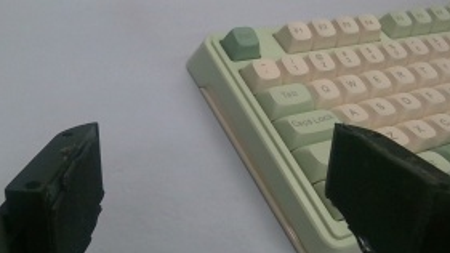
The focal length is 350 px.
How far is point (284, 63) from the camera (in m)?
0.191
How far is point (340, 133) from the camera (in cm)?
9.3
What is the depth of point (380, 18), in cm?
24.3
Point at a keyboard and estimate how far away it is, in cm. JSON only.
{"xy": [407, 72], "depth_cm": 20.5}
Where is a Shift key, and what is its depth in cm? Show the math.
Pixel: (305, 128)
Edges: (280, 135), (337, 119)
Apparent size = √((337 − 280)² + (135 − 119)²) = 59 px
Physical size ≈ 3.0 cm
Depth = focal length × physical size ÷ apparent size = 350 × 3.0 ÷ 59 = 17.8 cm
